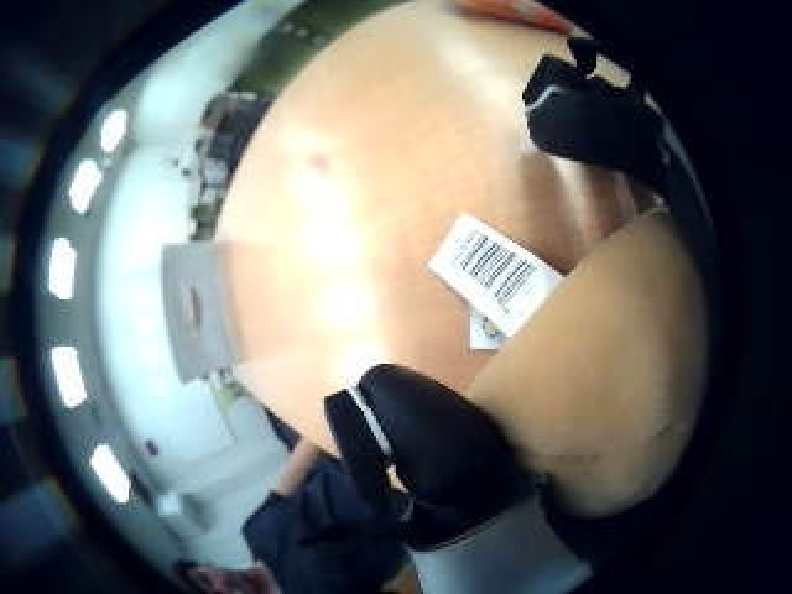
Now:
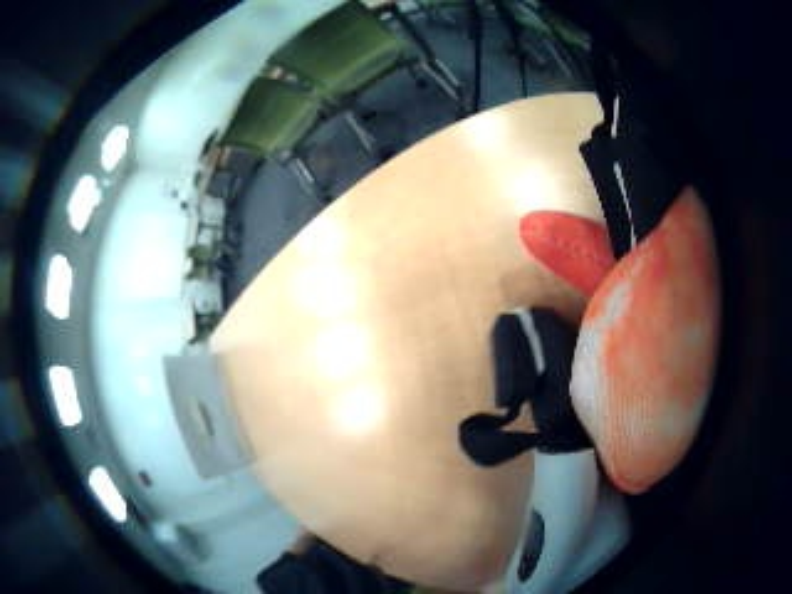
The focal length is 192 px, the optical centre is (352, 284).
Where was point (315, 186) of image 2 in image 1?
hidden
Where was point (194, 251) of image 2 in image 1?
[197, 211]
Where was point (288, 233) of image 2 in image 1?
hidden
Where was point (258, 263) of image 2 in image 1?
hidden
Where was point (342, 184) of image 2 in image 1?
hidden
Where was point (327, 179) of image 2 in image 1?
hidden
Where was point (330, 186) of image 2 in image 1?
hidden
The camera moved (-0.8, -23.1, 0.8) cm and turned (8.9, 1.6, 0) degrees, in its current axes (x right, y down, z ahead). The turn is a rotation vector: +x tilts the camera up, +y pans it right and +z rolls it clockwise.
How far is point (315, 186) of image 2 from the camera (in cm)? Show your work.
Same point in image 1: hidden, so can't triangulate
Depth by eye ≈ 122.4 cm
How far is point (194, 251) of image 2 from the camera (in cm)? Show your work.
Same point in image 1: (197, 211)
Lens distortion: too large to triangulate
Depth by eye ≈ 208.1 cm
